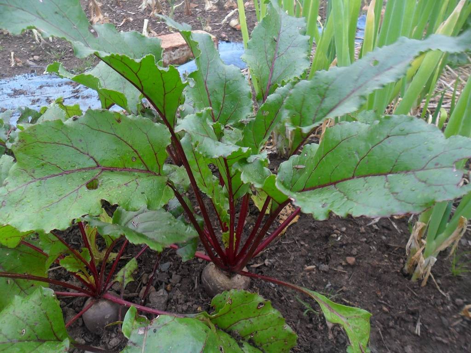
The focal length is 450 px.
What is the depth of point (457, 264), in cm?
62.3
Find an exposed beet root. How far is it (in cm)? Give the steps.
Location: (221, 280)
Endpoints: (201, 277), (249, 283)
Apparent span = √((249 - 201)² + (283 - 277)²) = 48 px
Real span ≈ 6.4 cm
Depth = focal length × real span / apparent span = 450 × 6.4 / 48 = 60.0 cm
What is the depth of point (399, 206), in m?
0.39
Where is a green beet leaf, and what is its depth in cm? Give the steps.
Location: (146, 228)
Endpoints: (86, 220), (197, 234)
Apparent span = √((197 - 86)² + (234 - 220)²) = 112 px
Real span ≈ 13.0 cm
Depth = focal length × real span / apparent span = 450 × 13.0 / 112 = 52.2 cm
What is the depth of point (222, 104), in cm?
57.4
